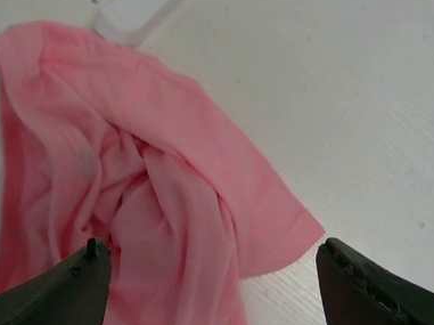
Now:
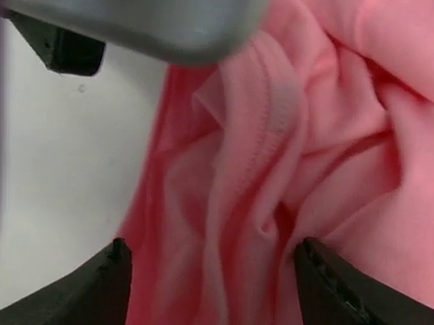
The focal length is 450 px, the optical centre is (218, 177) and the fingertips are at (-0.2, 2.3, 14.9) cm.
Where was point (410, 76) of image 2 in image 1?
[156, 142]
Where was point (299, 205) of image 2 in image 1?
[106, 219]
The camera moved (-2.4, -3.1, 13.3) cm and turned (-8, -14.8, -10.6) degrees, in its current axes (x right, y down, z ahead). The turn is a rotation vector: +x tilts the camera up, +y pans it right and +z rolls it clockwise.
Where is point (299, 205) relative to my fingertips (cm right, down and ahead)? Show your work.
Same point in image 1: (106, 219)
Lens distortion: small
Without the rotation = (106, 219) rotated by (8, 14.8, 10.6) degrees = (224, 146)
Parallax in x = 224 − 299 = -75 px
Pixels from centre = 224 − 218 = 6 px
Depth = (focal length × move right − pixels from centre × move ahead) / parallax = (450 × (-2.4) − 6 × 13.3) / (-75) = (-1080 − 79.8) / (-75) = -1159.8 / (-75) = 15.5 cm
Right of the camera = (x − centre x) × depth / focal length = (299 − 218) × 15.5 / 450 = 2.8 cm
Down from the camera = (y − centre y) × depth / focal length = (205 − 177) × 15.5 / 450 = 1.0 cm
Offset = (right, down, depth) − fingertips = (2.8, 1.0, 15.5) − (-0.2, 2.3, 14.9) = (3.0, -1.3, 0.6) cm
Would closing now pinch that exact spot? maybe
